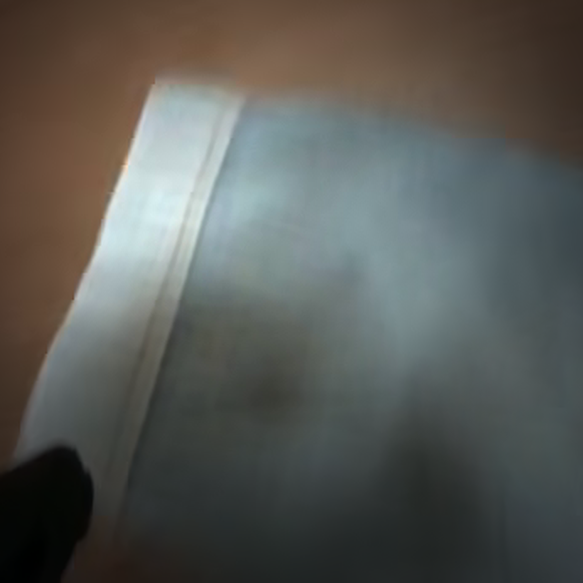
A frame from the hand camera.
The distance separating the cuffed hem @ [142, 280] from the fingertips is 0.153 meters.
